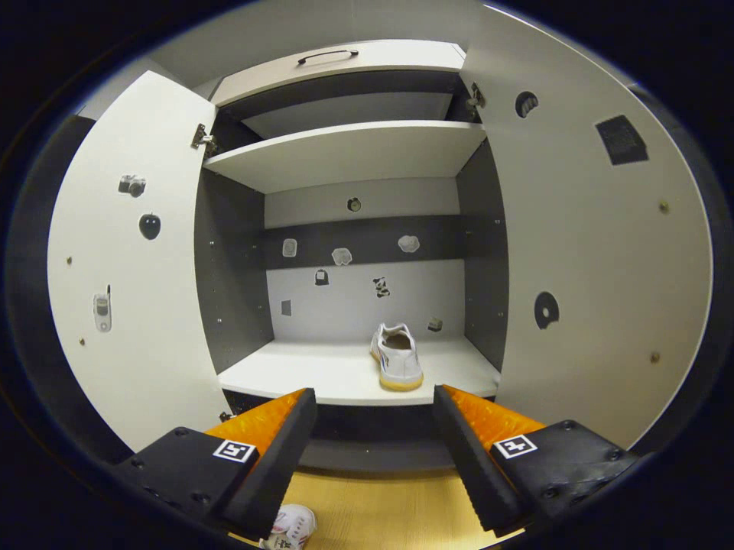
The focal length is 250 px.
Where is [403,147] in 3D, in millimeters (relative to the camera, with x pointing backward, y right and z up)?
(-371, 63, 255)

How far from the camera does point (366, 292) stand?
1.865 ft

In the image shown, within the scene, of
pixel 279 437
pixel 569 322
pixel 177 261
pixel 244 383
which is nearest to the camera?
pixel 279 437

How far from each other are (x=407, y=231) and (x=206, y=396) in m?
0.56

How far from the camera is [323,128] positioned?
0.31 meters

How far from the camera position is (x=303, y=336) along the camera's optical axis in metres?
0.59

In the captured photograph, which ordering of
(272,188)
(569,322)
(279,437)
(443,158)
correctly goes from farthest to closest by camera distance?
(272,188) > (443,158) > (569,322) > (279,437)

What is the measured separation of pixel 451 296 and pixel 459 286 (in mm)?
31

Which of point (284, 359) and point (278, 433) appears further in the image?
point (284, 359)

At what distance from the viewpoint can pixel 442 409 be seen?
4.45 inches

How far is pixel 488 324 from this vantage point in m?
0.40

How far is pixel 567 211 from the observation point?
153mm

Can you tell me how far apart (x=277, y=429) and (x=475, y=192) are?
0.49m

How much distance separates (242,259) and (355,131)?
0.38 metres

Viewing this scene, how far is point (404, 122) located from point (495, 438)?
0.41 meters

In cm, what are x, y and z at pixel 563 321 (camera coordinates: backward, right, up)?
(-16.4, 17.8, -4.6)

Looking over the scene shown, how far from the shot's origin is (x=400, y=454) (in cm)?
33.7

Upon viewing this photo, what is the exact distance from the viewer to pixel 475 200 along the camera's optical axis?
0.42 meters

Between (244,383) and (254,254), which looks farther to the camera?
(254,254)

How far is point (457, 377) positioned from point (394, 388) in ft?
0.35

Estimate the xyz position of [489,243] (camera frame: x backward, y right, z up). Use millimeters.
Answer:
(-377, 210, 63)

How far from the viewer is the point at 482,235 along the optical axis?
1.334 ft

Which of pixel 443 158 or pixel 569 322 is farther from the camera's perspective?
pixel 443 158
